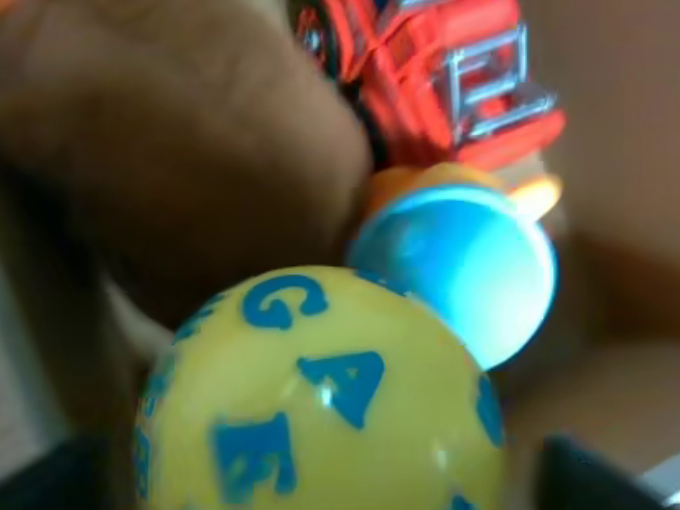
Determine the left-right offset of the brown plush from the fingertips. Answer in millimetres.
Left 31 millimeters.
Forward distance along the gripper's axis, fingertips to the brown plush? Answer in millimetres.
43 millimeters.
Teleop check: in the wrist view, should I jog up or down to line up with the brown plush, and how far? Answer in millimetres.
Up 44 millimeters.
